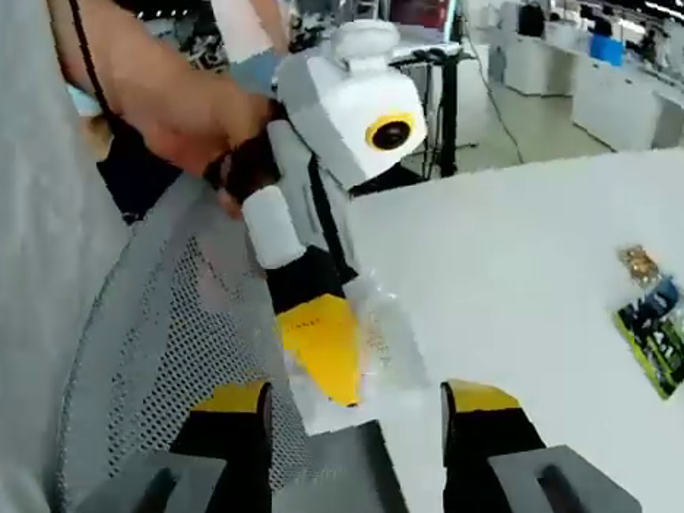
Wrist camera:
Would the point at (x=531, y=70) be farther from the viewpoint than the point at (x=481, y=236)? Yes or no?
Yes

In this picture, how far from the camera is the point at (x=354, y=119)? Answer in a sentence.
The point at (x=354, y=119) lies at roughly 5.5 inches from the camera.

Is the distance from the camera to the point at (x=582, y=243) greater than the distance to the point at (x=176, y=233)? Yes or no?
Yes

Relative to the camera, is the point at (x=142, y=227) farther off than the point at (x=537, y=154)? Yes or no?
No

Tell me how far it is between the point at (x=142, y=227) and the point at (x=537, y=154). Answer in a sentence.
The segment joining the point at (x=142, y=227) and the point at (x=537, y=154) has a length of 92.7 inches.

Calculate the distance from the point at (x=176, y=233) to the point at (x=582, y=243). Answer in a sentence.
The actual distance between the point at (x=176, y=233) and the point at (x=582, y=243) is close to 16.5 inches.

Work out how far the point at (x=354, y=119) is from the point at (x=481, y=236). Answer in a sentence.
The estimated distance from the point at (x=481, y=236) to the point at (x=354, y=119) is 10.0 inches.

